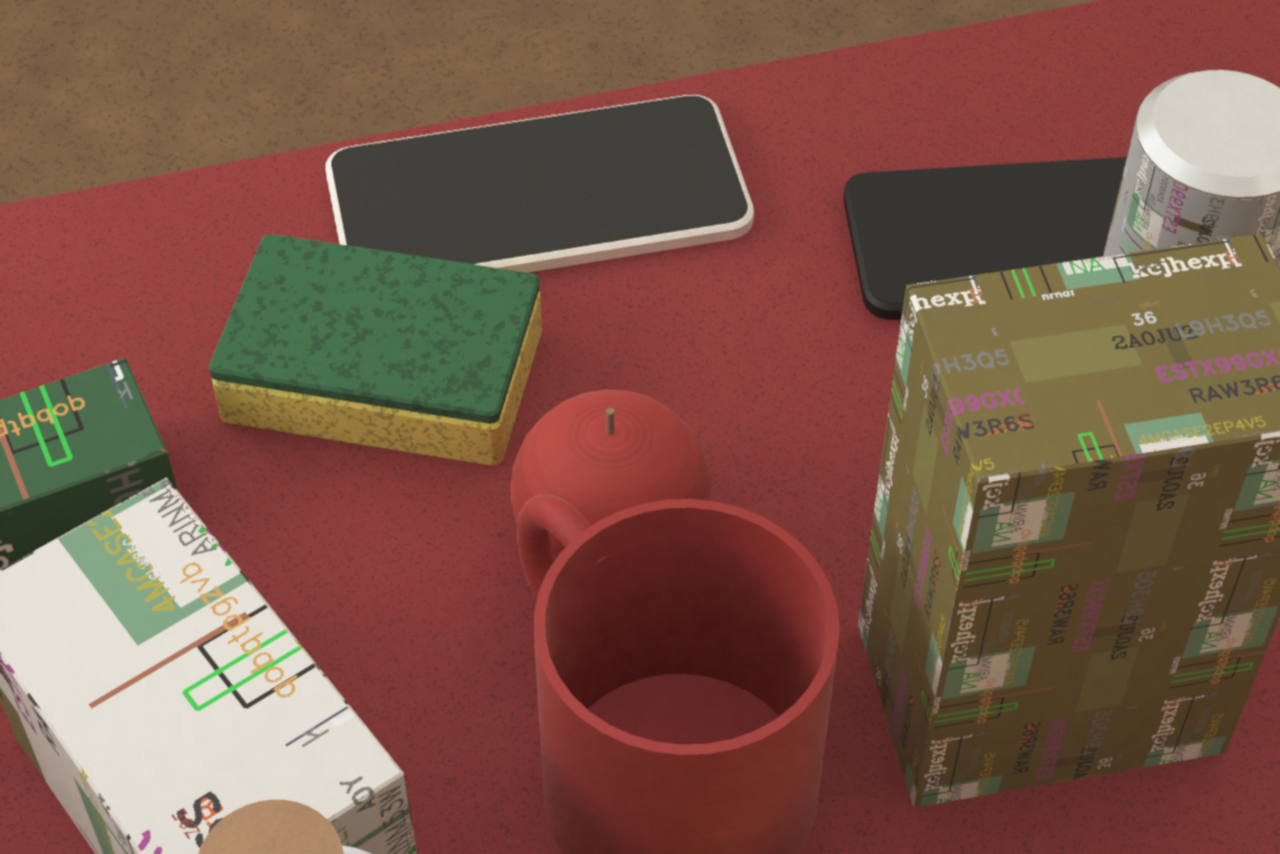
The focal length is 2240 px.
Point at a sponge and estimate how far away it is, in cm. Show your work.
Position in the image: (378, 349)
Edges: (226, 323), (528, 371)
Span in pixels = √((528 - 226)² + (371 - 323)²) = 306 px
True span ≈ 10.2 cm
Depth = focal length × true span / span in pixels = 2240 × 10.2 / 306 = 74.7 cm
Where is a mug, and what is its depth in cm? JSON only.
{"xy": [681, 670], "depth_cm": 68.8}
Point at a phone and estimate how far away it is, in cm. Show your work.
Position in the image: (547, 188)
Edges: (336, 224), (737, 163)
Span in pixels = √((737 - 336)² + (224 - 163)²) = 406 px
True span ≈ 14.8 cm
Depth = focal length × true span / span in pixels = 2240 × 14.8 / 406 = 81.7 cm
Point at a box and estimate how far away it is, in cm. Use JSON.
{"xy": [1077, 517], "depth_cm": 56.0}
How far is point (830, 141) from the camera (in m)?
0.842
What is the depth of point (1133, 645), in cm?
61.6
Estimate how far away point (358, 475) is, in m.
0.743
